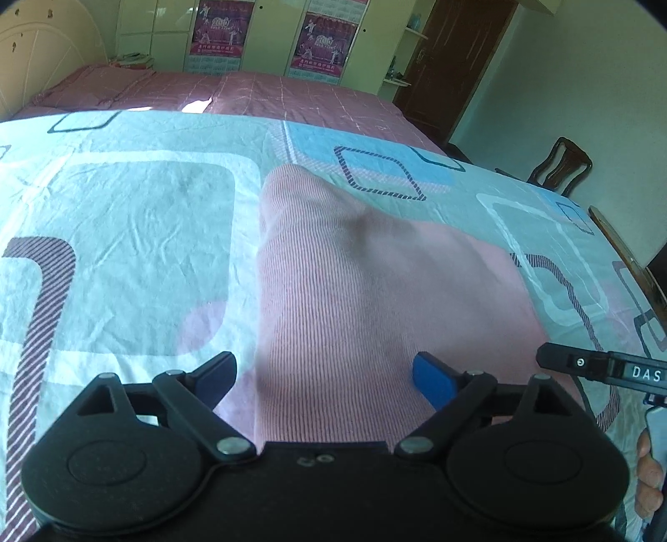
Q: I'd like the distance from the camera to the pink bedcover seen at (271, 94).
A: roughly 45.5 in
Q: ok so the wooden chair seen at (561, 167) and the surface at (426, 442), which one is further away from the camera in this shot
A: the wooden chair seen at (561, 167)
Q: What's the camera's distance to the surface at (187, 152)?
A: roughly 11.4 in
Q: Compute the depth of the surface at (320, 451) in camera coordinates.
A: roughly 2.3 in
